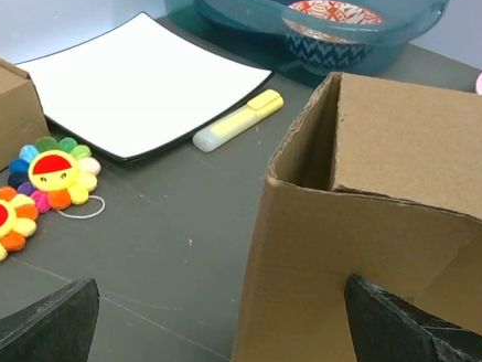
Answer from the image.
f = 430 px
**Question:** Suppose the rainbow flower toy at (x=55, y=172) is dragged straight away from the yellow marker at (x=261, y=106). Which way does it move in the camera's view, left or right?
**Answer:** left

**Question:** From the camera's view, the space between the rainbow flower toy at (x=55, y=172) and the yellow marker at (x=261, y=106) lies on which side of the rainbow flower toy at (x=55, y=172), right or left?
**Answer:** right

